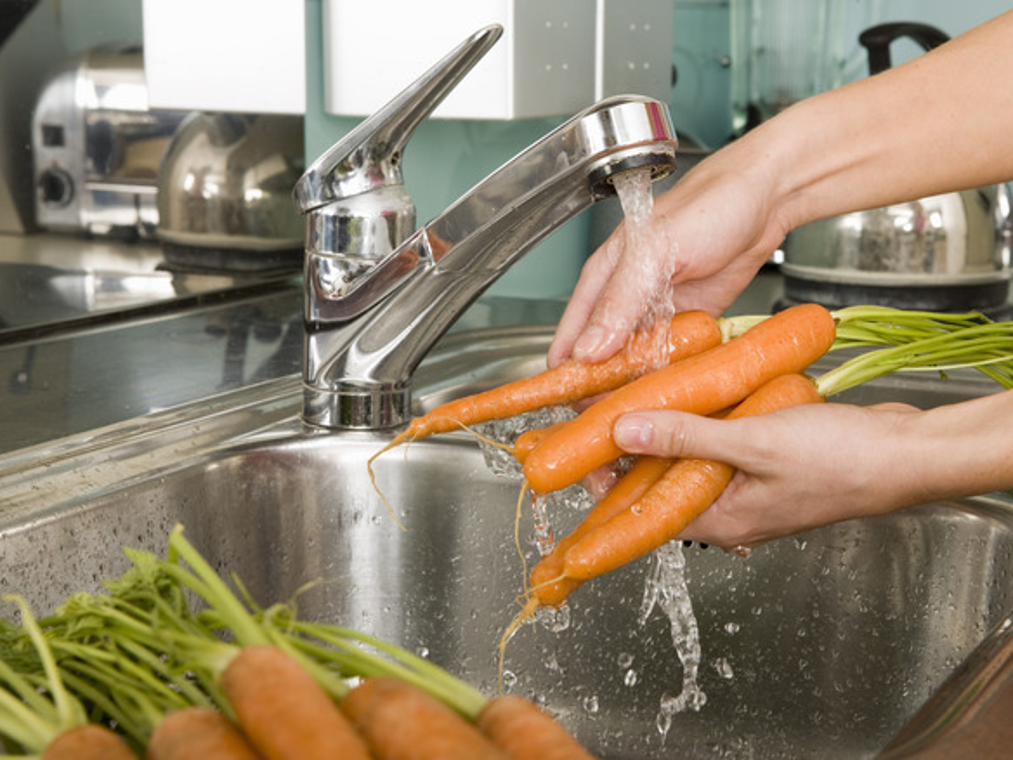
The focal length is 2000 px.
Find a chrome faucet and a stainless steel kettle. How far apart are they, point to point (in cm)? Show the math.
Chrome faucet: pixel (444, 255), depth ≈ 96.8 cm
Stainless steel kettle: pixel (908, 238), depth ≈ 154.1 cm
Difference across the image ≈ 33.0 cm
Depth difference = 154.1 − 96.8 = 57.3 cm
Straight-line distance = √(difference across the image² + depth difference²) = √(33.0² + 57.3²) = 66.1 cm
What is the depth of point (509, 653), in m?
1.05
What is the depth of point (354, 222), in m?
1.00
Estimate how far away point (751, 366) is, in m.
1.01
